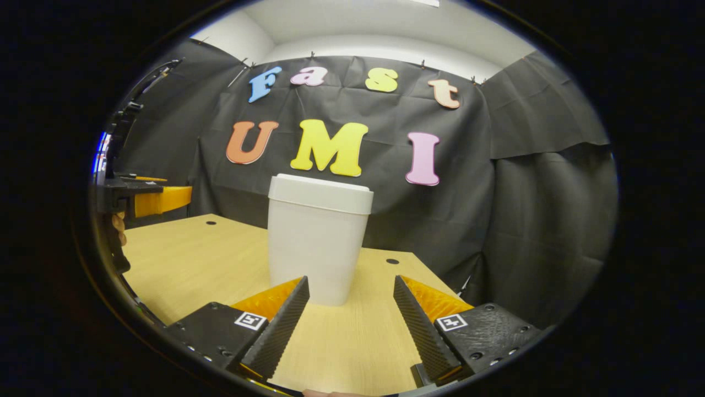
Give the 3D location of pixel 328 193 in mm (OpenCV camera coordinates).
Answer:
(-45, -21, 299)

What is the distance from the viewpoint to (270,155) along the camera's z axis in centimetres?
79.8

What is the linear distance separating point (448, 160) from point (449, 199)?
8.60 inches

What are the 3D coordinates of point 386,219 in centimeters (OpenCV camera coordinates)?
(14.7, 7.7, 80.4)

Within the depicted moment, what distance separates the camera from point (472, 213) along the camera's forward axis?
29.22 inches

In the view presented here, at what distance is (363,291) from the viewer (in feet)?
1.411

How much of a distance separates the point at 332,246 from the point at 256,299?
0.226 m

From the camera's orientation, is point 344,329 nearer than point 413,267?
Yes

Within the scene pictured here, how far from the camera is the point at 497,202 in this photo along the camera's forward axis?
66.5 cm

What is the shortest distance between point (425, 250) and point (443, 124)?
74.0cm

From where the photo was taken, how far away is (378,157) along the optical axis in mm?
802

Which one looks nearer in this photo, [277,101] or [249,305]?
[249,305]

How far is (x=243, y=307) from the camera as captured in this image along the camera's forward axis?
7.6 cm

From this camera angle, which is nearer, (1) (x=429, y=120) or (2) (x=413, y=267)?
(2) (x=413, y=267)

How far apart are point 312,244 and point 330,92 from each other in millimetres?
939

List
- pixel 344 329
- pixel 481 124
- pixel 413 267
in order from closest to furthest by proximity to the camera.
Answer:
pixel 344 329
pixel 413 267
pixel 481 124

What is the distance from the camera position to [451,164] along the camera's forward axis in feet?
2.498

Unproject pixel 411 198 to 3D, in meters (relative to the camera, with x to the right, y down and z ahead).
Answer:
(0.258, -0.029, 0.784)

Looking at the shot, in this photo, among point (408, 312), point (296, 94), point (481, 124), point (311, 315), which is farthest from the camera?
point (296, 94)

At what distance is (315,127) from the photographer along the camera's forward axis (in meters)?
0.797

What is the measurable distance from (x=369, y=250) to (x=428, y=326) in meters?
0.734

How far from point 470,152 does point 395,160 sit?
0.420 metres

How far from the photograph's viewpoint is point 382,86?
2.609 feet
